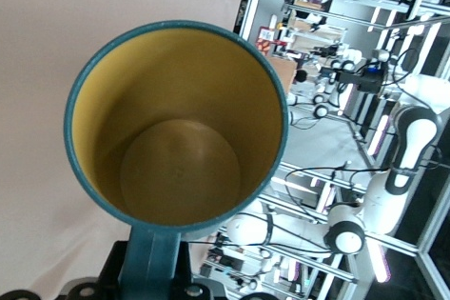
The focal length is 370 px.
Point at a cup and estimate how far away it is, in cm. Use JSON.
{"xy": [177, 117], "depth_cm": 18.5}
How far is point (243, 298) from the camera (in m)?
0.112
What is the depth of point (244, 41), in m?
0.136
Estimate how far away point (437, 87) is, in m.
0.965
